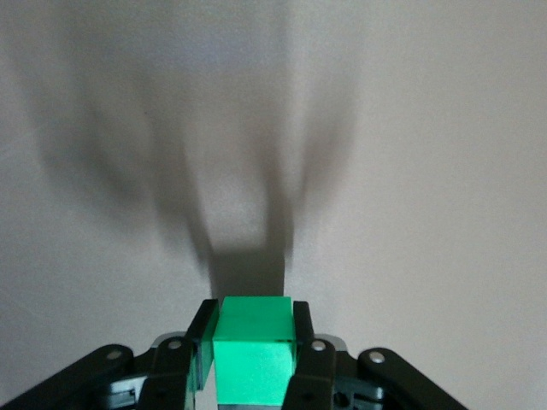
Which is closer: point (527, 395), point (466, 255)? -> Point (466, 255).
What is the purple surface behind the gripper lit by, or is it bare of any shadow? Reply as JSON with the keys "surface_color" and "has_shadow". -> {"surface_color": "grey, not purple", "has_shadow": true}
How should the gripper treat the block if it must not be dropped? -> Keep the jaws closed on its sides
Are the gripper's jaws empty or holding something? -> Holding something
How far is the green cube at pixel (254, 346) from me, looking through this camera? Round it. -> 13 centimetres.
